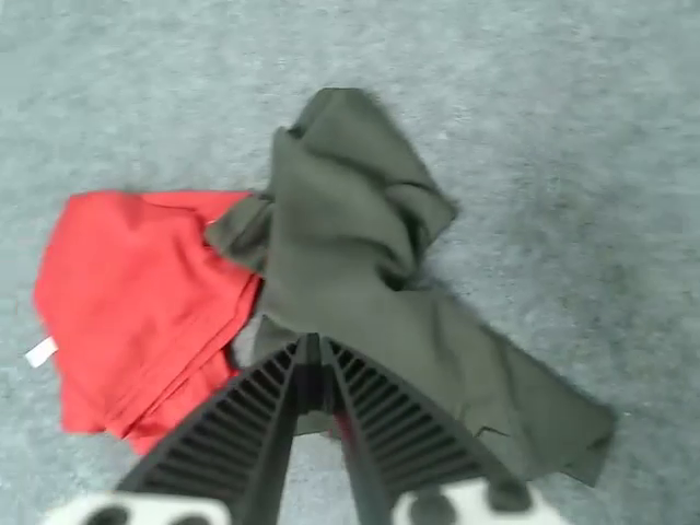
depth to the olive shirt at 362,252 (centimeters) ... 27.9
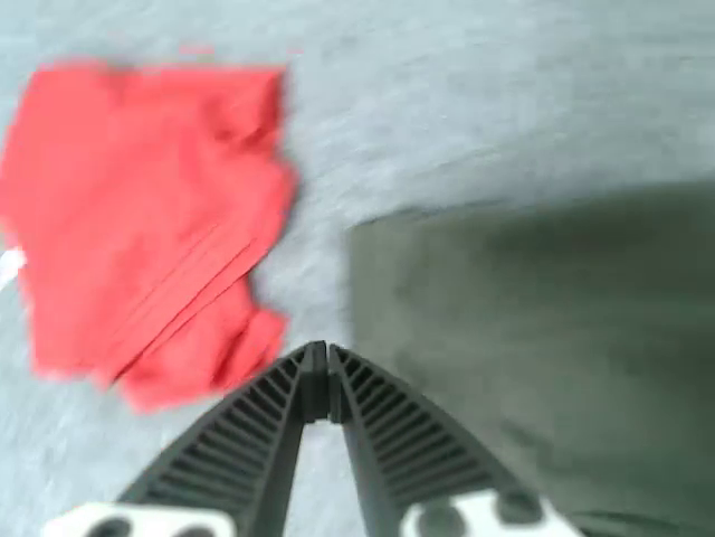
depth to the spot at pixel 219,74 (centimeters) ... 26.7
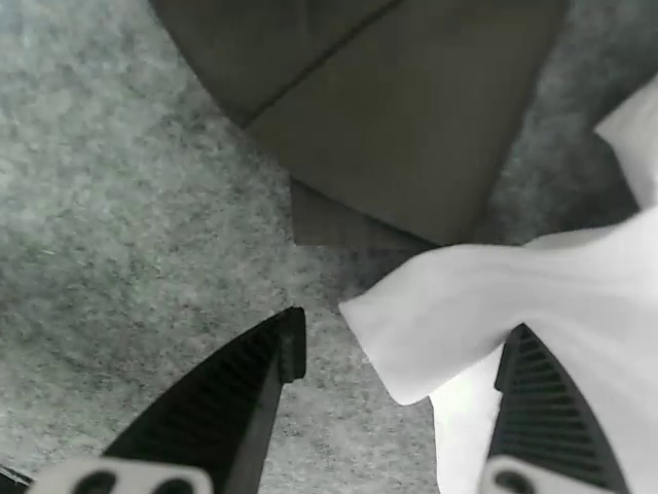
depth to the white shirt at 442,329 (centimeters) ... 13.0
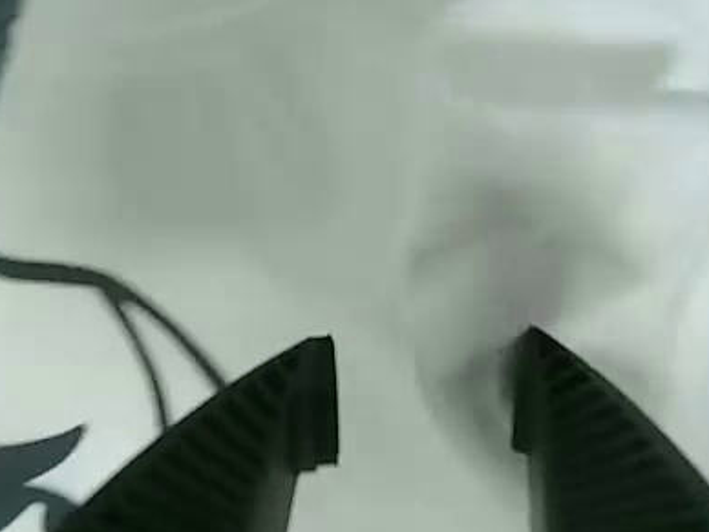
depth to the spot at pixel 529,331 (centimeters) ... 13.5
